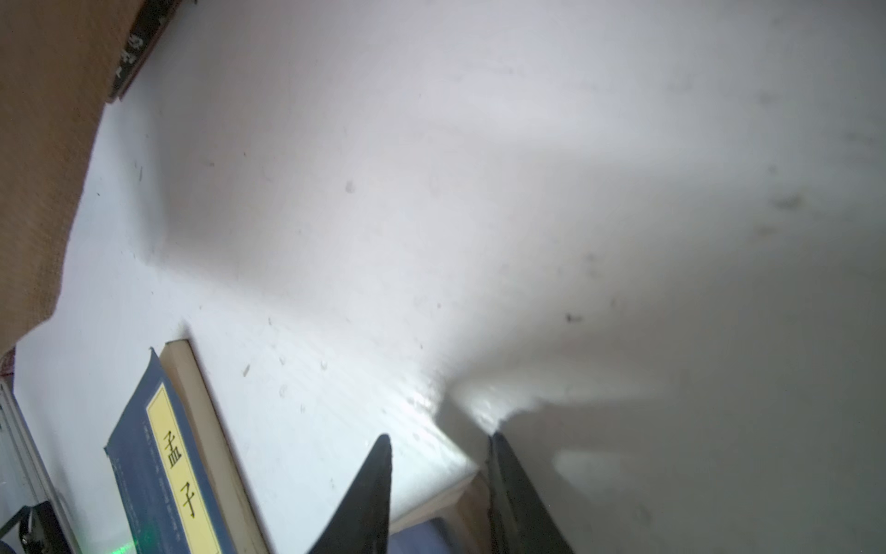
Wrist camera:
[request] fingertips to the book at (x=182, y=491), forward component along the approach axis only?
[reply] 3.8 centimetres.
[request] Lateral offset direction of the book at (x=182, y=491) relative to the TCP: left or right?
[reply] Left.
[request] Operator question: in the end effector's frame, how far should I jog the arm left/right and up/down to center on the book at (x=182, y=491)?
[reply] Left 14.1 centimetres; down 8.6 centimetres.
